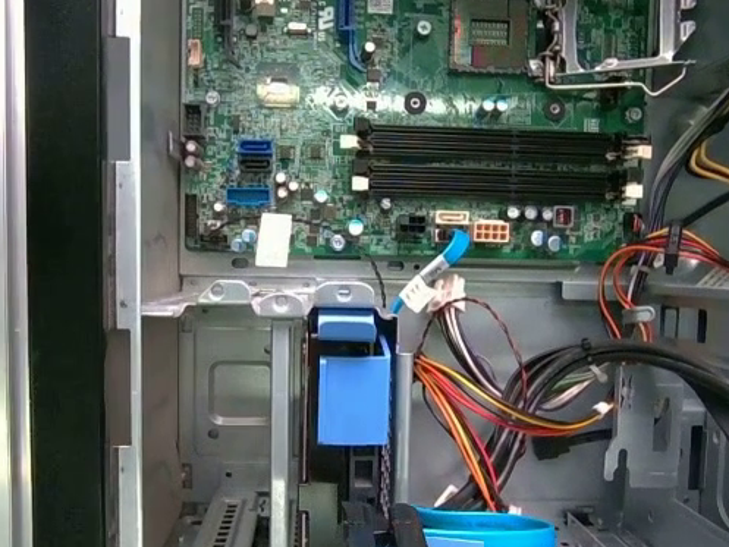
(1) Camera-wise, pixel (492, 477) or the blue plastic latch located at (354, 386), which is closer? Tell me briefly.
Solution: Pretty sure it's the blue plastic latch located at (354, 386).
(2) Camera-wise, pixel (684, 352) or pixel (125, 329), which is closer? Tell me briefly.
Solution: Pretty sure it's pixel (125, 329).
(3) Camera-wise, pixel (257, 376) or pixel (483, 496), which is closer? Tell me briefly.
Solution: Pretty sure it's pixel (483, 496).
